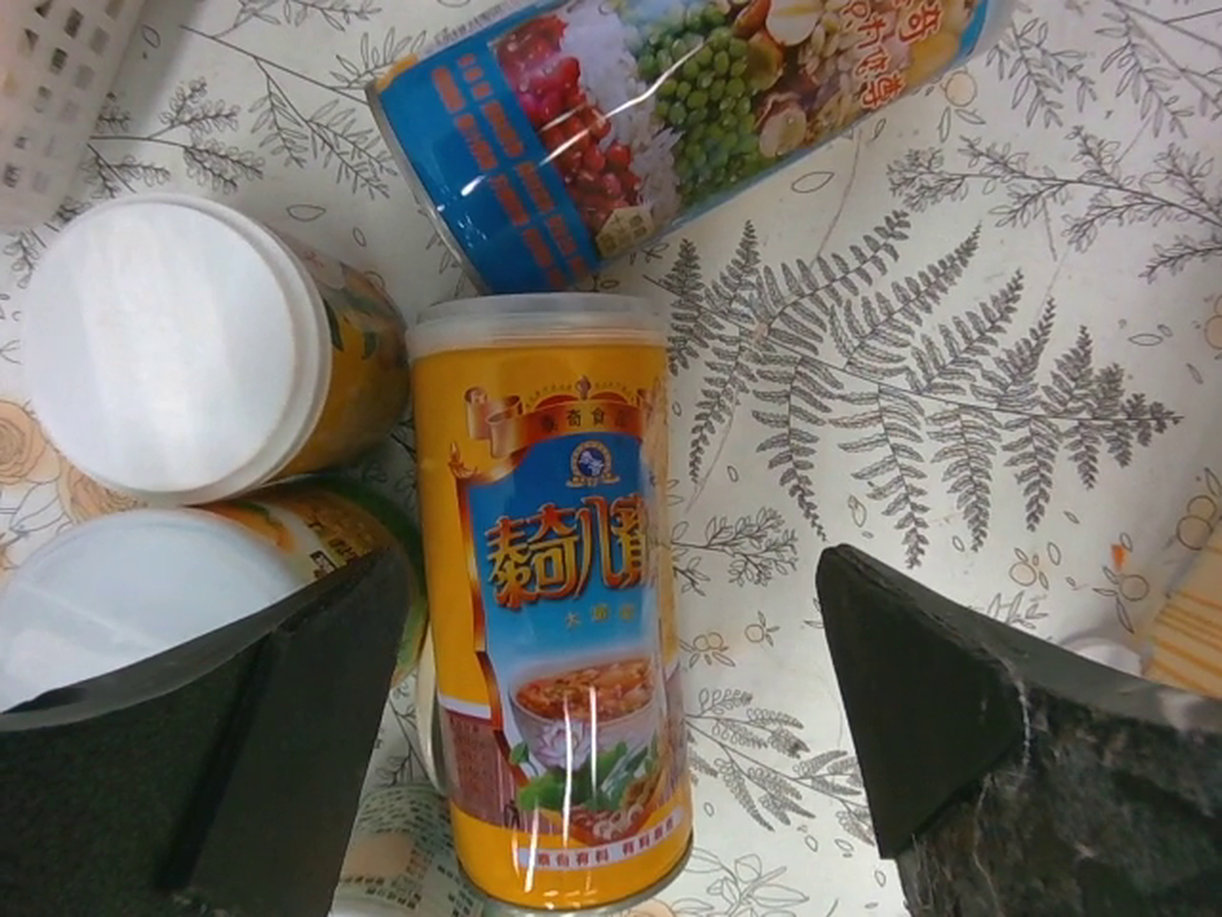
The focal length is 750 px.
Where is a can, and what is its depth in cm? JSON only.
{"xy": [541, 390], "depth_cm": 16.2}
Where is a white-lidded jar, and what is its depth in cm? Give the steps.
Position in the image: (210, 362)
Opposite edges: (142, 499), (273, 233)
Span in the image = √((273 - 142)² + (499 - 233)²) = 297 px
Physical span ≈ 6.3 cm
Distance = focal length × physical span / span in the image = 750 × 6.3 / 297 = 15.9 cm
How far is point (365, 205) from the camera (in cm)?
22.3
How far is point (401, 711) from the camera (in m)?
0.237
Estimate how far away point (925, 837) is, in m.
0.098
